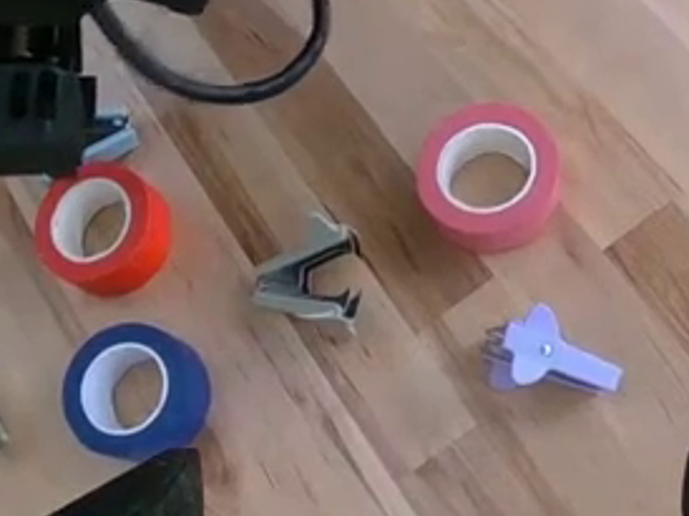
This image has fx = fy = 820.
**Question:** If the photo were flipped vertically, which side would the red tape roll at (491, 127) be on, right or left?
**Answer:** right

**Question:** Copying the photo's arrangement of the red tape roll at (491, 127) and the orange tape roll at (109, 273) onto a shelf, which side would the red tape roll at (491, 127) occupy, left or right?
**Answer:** right

